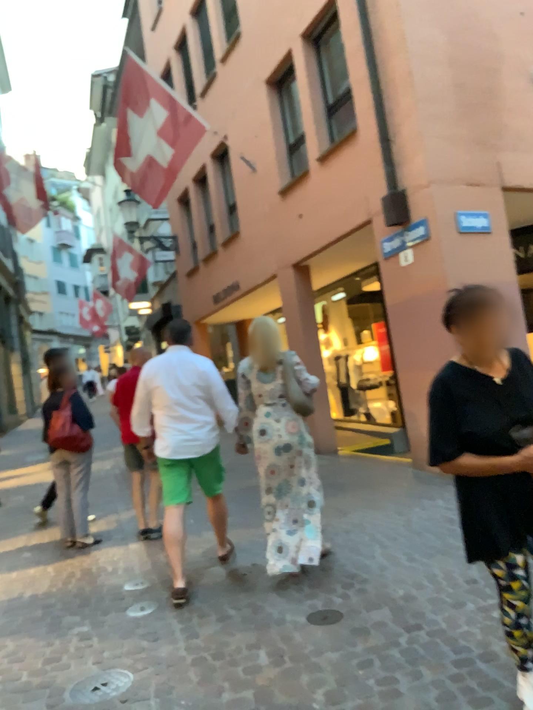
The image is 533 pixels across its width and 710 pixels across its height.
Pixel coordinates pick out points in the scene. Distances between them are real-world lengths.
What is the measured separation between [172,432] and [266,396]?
67cm

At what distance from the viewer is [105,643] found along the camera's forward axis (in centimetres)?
316

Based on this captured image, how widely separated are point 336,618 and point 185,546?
181cm

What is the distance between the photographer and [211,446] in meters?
3.93

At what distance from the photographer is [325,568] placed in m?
3.80

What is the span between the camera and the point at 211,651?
2926 millimetres

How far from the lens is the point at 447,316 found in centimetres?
207

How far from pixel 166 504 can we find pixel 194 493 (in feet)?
0.88

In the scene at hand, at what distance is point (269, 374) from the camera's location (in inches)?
155

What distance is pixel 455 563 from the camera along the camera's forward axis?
11.9 ft

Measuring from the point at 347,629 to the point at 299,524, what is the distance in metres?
0.83

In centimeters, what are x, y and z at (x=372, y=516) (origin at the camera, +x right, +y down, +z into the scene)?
(85, 135, 478)

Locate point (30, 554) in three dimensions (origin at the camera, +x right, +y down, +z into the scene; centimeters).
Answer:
(-190, 168, 483)

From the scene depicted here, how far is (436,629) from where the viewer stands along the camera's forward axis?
2.83 metres

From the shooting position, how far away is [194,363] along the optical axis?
3957mm

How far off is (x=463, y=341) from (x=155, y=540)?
3702mm

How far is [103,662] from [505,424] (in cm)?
229

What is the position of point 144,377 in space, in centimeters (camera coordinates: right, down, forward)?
(-82, 20, 403)
